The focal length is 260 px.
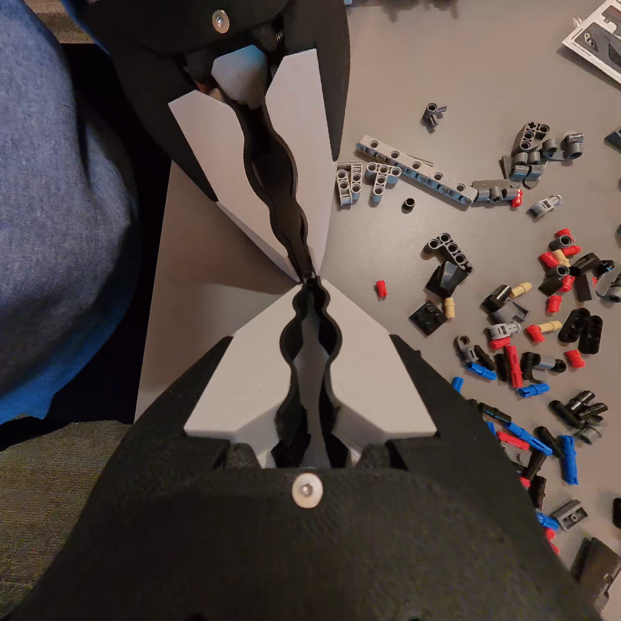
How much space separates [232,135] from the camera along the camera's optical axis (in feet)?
0.38

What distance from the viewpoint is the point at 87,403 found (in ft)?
0.95

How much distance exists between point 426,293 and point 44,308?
9.50 inches

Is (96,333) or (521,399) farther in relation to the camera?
(96,333)

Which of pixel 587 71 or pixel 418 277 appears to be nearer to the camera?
pixel 418 277

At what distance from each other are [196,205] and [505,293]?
210 mm

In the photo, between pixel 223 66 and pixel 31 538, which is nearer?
pixel 223 66

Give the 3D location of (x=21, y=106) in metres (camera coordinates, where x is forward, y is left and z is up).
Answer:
(0.157, 0.174, 0.122)

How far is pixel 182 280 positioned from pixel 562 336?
0.778 feet

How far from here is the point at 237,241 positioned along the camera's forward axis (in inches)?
7.04

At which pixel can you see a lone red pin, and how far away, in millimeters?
(381, 289), 162 millimeters

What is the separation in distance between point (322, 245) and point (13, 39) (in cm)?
22.9

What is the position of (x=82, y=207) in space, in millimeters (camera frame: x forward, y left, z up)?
(173, 152, 68)

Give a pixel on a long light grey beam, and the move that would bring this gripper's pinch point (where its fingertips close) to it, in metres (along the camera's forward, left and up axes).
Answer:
[416, 171], offset (0.020, -0.070, 0.077)

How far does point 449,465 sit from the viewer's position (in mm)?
57

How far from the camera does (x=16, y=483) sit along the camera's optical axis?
0.87m

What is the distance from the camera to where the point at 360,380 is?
0.08 metres

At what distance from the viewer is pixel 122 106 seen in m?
0.29

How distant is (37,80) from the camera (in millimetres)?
166

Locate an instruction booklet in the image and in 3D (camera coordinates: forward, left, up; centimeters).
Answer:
(594,43), at (18.7, -20.4, 19.2)
